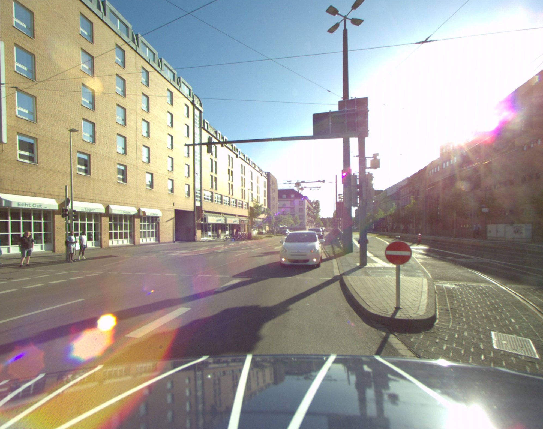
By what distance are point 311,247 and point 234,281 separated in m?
3.97

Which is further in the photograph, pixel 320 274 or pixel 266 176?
pixel 266 176

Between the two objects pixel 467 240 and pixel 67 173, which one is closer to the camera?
pixel 67 173

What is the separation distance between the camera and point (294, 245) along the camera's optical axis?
10827mm

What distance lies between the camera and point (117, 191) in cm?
2167

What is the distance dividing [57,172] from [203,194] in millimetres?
21732

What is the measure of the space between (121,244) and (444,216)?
2699 inches

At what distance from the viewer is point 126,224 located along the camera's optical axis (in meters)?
23.3

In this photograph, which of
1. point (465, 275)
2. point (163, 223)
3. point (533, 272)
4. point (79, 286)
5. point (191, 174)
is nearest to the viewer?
point (79, 286)

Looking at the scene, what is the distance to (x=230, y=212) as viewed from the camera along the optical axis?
48.3 meters

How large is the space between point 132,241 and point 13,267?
12264mm

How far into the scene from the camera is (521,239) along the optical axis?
2025cm

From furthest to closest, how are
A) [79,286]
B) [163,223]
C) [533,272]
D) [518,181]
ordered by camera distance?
[518,181], [163,223], [533,272], [79,286]

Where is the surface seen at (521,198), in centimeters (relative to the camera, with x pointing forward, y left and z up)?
(3881, -3483, 212)

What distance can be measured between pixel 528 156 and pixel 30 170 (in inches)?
2184

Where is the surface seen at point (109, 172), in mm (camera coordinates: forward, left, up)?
(20979, 14475, 3735)

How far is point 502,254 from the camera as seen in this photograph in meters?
14.8

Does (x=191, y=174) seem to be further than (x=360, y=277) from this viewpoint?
Yes

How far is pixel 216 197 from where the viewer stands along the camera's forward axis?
141ft

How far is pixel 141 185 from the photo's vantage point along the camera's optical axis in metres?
24.9

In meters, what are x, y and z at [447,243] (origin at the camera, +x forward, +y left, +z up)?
(22.96, -15.00, -2.63)

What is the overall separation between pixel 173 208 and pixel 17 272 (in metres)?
20.1

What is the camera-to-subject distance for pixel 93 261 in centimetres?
1406
